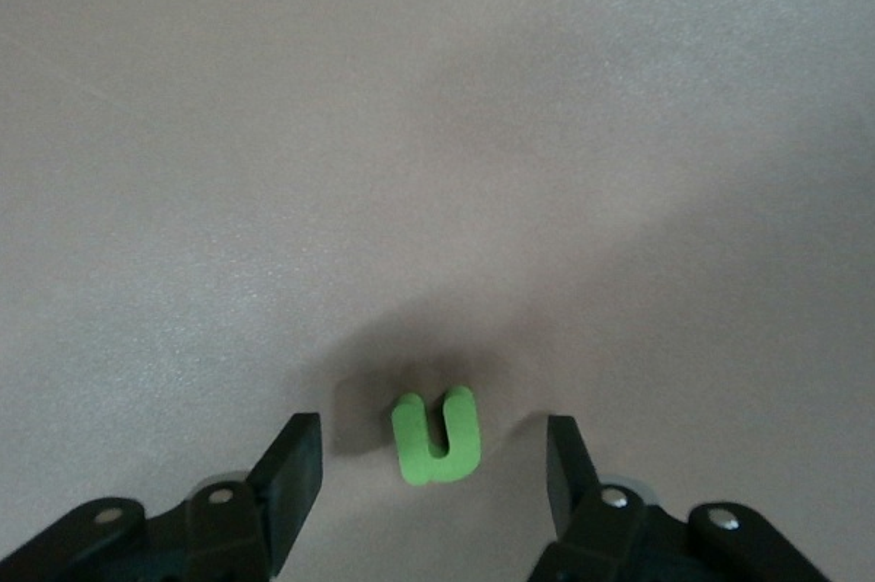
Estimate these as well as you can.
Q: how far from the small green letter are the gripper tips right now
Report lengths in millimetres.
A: It's 12 millimeters.
